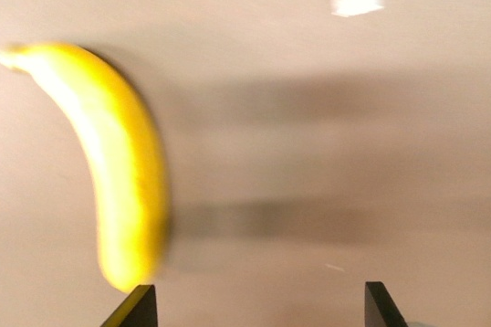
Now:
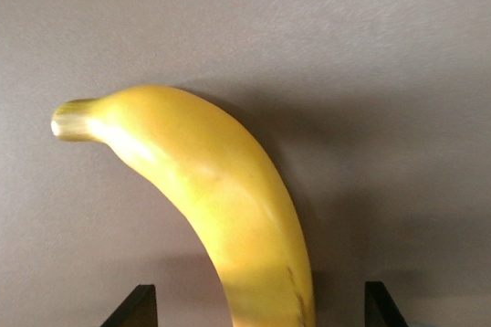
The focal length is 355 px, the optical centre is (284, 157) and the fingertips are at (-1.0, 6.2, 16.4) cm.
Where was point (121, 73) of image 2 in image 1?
[46, 29]
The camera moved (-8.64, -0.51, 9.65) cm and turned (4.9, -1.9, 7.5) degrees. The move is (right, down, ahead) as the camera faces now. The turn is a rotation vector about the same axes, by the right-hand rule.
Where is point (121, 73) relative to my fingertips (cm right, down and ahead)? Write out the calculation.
In image 1: (46, 29)
Lens distortion: too large to triangulate
Depth by eye ≈ 14.7 cm
Right of the camera = (x - centre x) · depth / focal length = (121 - 284) · 14.7 / 355 = -6.7 cm
Down from the camera = (y - centre y) · depth / focal length = (73 - 157) · 14.7 / 355 = -3.5 cm
From the fingertips = (right, down, depth) - fingertips = (-6.7, -3.5, 14.7) - (-1.0, 6.2, 16.4) = (-5.7, -9.7, -1.7) cm
Between the fingers? no
